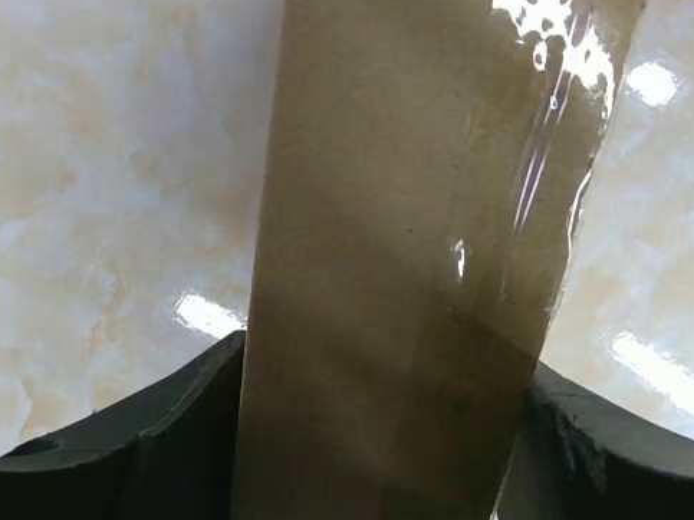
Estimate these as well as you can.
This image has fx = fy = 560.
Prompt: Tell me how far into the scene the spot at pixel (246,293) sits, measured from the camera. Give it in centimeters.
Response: Its depth is about 19.0cm.

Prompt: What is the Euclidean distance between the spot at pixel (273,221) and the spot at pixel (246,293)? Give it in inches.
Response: Around 4.2in.

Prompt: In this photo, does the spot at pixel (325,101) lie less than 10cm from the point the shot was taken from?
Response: yes

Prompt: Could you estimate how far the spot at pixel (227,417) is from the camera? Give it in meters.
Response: Around 0.117m.

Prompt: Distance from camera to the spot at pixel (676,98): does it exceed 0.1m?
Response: yes

